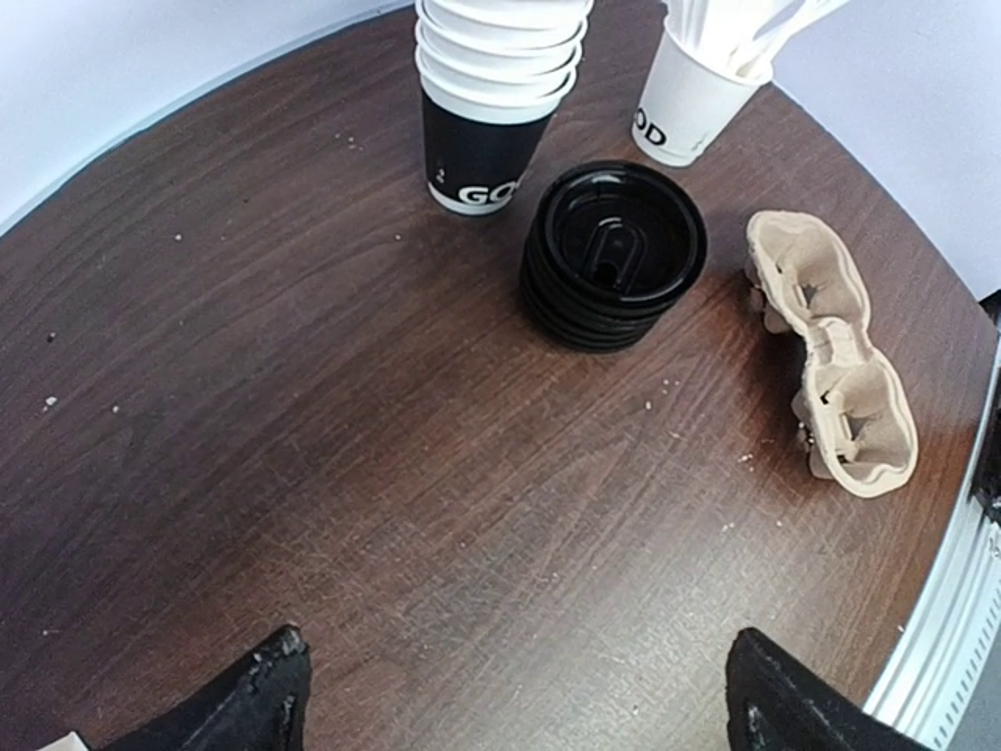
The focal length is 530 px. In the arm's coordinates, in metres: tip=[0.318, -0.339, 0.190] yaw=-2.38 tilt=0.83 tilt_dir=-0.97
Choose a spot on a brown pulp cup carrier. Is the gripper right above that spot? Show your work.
Brown pulp cup carrier: at (850, 402)
Where the gripper would land: (457, 622)
Gap right in the image ≈ 0.282 m
Gap up in the image ≈ 0.138 m
Image right, in the arm's axes = (cos(yaw), sin(yaw)) = (cos(-2.38), sin(-2.38)) = (-0.724, -0.690)
Image up, in the arm's axes = (-sin(yaw), cos(yaw)) = (0.690, -0.724)
Move = gap right * image right + gap up * image up = 0.282 * (-0.724, -0.690) + 0.138 * (0.690, -0.724) = (-0.109, -0.294) m
New position = tip + move = (0.318, -0.339) + (-0.109, -0.294) = (0.209, -0.633) m
Length of the move = sqrt((-0.109)^2 + (-0.294)^2) = 0.314 m
Lined up (within 0.02 m)? 0.314 >= 0.02, so no
